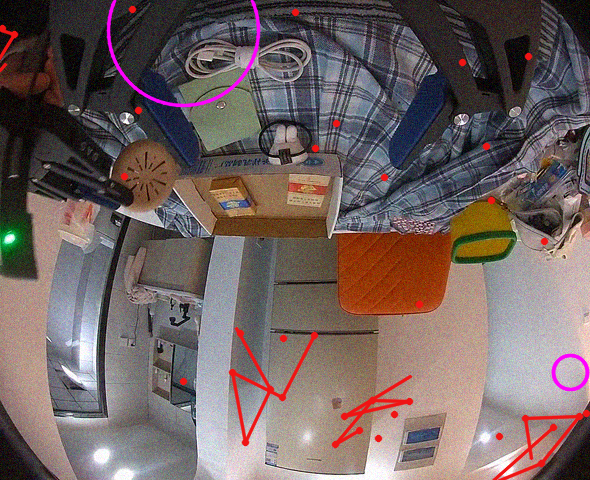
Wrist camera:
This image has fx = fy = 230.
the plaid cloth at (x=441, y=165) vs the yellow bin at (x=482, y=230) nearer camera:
The plaid cloth
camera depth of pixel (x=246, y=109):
8 inches
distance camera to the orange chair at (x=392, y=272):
22 inches
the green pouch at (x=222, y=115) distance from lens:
9 inches
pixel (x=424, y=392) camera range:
42 inches
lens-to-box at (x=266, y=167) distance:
11 inches
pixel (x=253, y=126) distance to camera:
9 inches
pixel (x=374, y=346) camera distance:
35 inches
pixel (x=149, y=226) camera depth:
74 inches
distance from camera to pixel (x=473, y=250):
14 inches
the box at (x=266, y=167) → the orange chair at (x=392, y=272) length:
17 inches
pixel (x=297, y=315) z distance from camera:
41 inches
